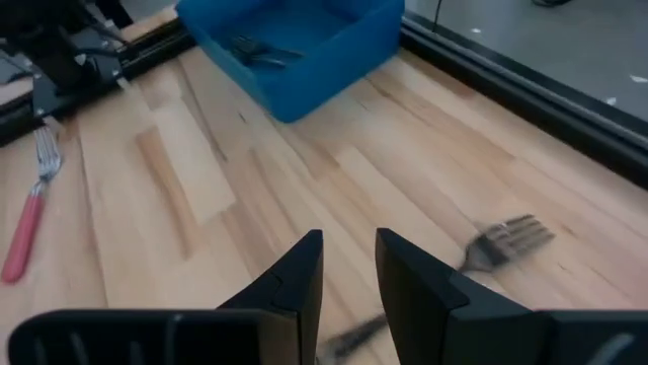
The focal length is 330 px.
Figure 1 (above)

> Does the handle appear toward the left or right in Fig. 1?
left
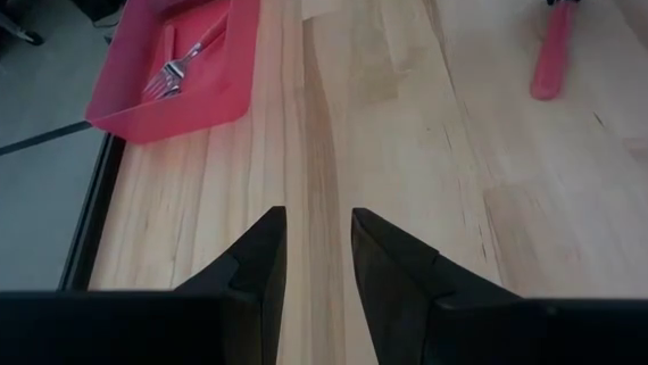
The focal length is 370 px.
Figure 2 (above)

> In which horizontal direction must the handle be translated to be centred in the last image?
left
